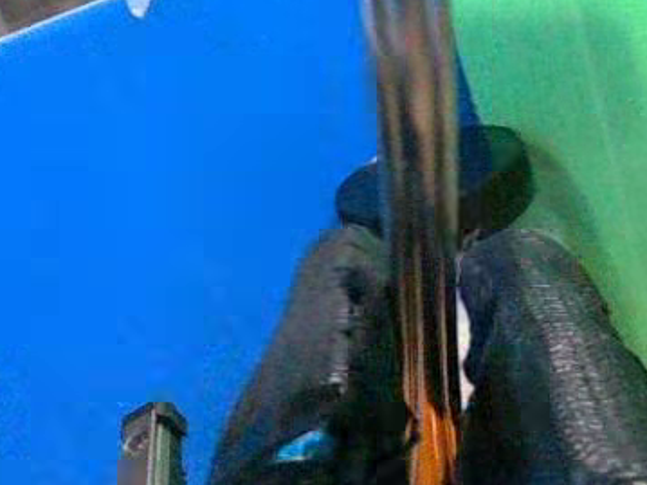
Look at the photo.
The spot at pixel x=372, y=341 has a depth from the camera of 0.072 m.
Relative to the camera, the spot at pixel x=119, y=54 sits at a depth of 0.361 m.
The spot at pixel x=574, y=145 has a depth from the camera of 0.342 m.
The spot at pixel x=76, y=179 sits 0.360 m from the camera.
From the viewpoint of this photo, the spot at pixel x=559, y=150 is 0.351 m away.
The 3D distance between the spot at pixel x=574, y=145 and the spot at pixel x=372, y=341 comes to 0.300 m.
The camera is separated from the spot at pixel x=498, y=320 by 0.073 m.
